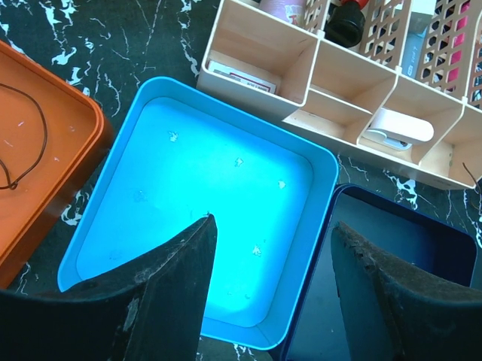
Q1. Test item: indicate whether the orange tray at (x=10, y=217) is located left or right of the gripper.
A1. It's left for the orange tray at (x=10, y=217).

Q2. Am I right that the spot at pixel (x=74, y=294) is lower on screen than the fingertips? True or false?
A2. True.

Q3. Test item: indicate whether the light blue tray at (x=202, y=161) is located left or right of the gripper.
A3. It's left for the light blue tray at (x=202, y=161).

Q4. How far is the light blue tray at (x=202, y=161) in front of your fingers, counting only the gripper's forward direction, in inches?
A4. Still 5 in.

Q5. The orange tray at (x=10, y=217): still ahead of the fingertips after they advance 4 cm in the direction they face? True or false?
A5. true

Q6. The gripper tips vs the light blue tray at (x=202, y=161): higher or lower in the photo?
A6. The gripper tips are lower in the photo.

